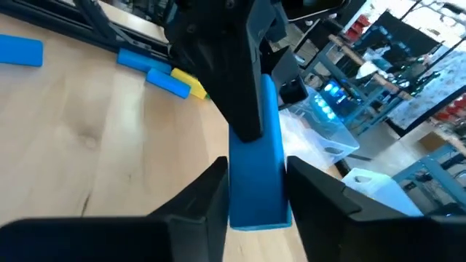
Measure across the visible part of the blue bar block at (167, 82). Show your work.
Physical size ~ 7.6 cm
Edge pixels: (147, 73), (188, 93)
Size in the image = sqrt((188 - 147)**2 + (93 - 73)**2) = 46 px
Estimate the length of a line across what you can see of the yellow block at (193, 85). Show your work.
Physical size ~ 7.6 cm
Edge pixels: (174, 68), (205, 96)
Size in the image = sqrt((205 - 174)**2 + (96 - 68)**2) = 42 px
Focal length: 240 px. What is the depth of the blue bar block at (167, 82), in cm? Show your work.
Distance from the camera = focal length * physical size / size in the image = 240 * 7.6 / 46 = 39.7 cm
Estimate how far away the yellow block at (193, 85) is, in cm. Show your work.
Distance from the camera = focal length * physical size / size in the image = 240 * 7.6 / 42 = 43.4 cm
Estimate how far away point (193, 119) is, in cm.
39.3
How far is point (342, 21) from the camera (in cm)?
369.1
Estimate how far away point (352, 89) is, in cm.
306.4
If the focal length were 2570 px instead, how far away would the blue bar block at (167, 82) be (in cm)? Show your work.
Distance from the camera = focal length * physical size / size in the image = 2570 * 7.6 / 46 = 424.6 cm
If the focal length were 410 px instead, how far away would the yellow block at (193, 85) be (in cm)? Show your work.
Distance from the camera = focal length * physical size / size in the image = 410 * 7.6 / 42 = 74.2 cm
